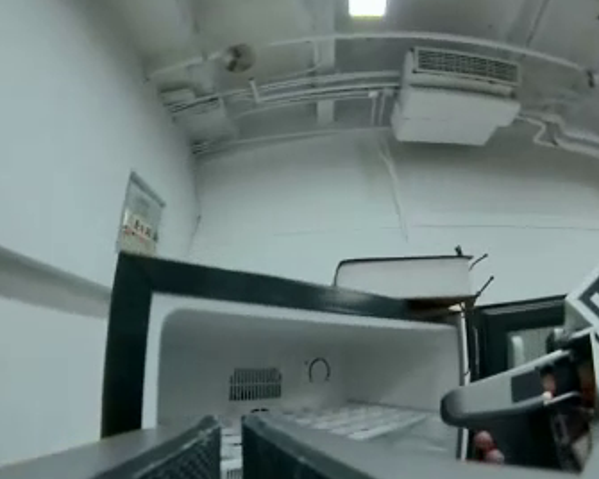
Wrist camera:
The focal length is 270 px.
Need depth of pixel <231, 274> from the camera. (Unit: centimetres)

16.5

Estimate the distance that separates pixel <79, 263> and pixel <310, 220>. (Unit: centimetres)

165.8

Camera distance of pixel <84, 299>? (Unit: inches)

42.4

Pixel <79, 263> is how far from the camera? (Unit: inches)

37.7

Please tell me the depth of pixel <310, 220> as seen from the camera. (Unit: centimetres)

220.6

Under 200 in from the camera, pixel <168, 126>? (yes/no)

Yes.

